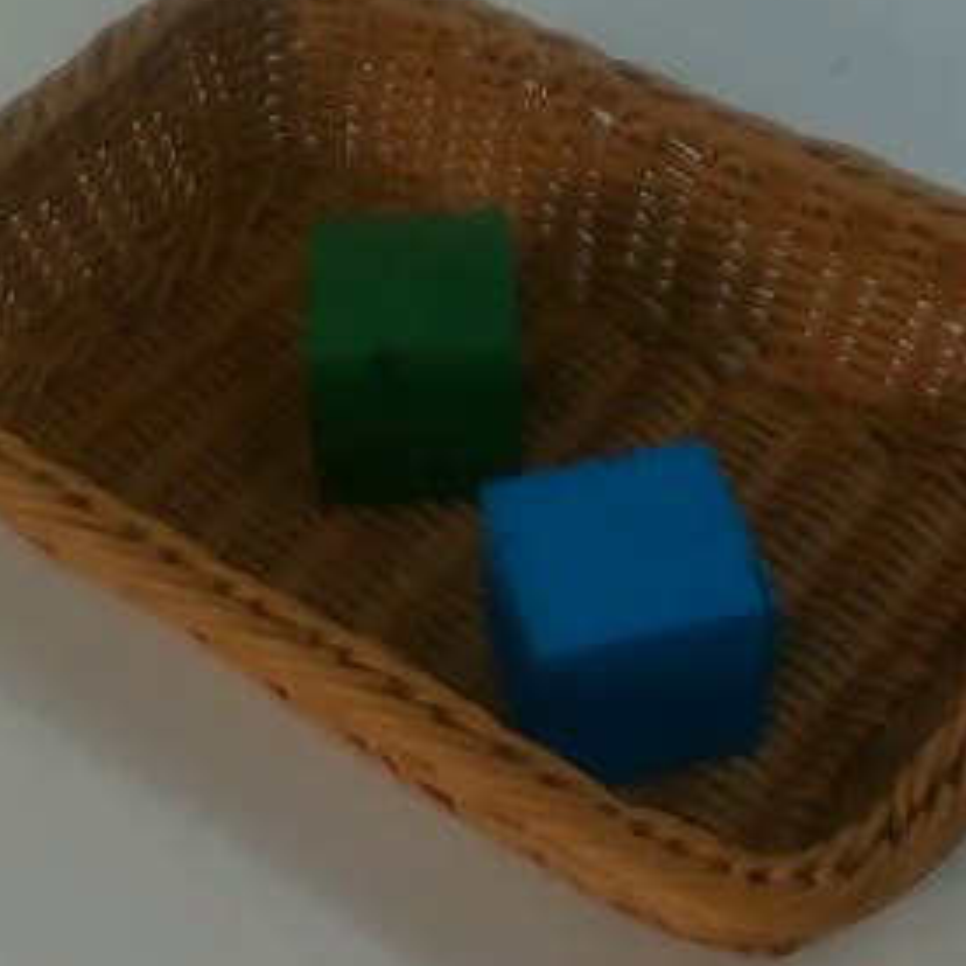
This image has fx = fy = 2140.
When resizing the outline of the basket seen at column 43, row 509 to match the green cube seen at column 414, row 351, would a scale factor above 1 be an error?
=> yes
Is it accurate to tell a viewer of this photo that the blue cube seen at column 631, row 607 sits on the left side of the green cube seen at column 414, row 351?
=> no
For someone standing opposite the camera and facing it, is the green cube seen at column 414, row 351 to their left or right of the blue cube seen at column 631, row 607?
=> right
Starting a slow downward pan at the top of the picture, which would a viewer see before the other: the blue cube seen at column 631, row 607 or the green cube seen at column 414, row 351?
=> the green cube
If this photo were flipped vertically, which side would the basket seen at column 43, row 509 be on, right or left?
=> left
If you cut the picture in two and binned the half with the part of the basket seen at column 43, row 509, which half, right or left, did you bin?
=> left
